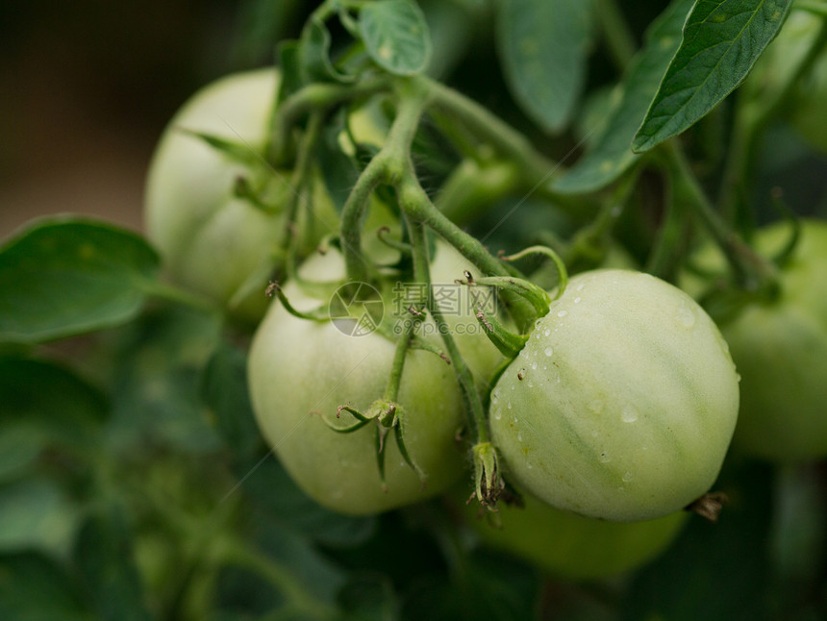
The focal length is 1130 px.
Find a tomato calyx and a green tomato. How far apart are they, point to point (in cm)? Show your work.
Tomato calyx: pixel (384, 428), depth ≈ 26.6 cm
Green tomato: pixel (358, 383), depth ≈ 27.0 cm
Offset in the image plane ≈ 1.2 cm
Depth offset = 27.0 - 26.6 = 0.4 cm
Distance = √(offset in the image plane² + depth offset²) = √(1.2² + 0.4²) = 1.3 cm
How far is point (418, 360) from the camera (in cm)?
26.9
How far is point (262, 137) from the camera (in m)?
0.339
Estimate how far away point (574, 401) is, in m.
0.244
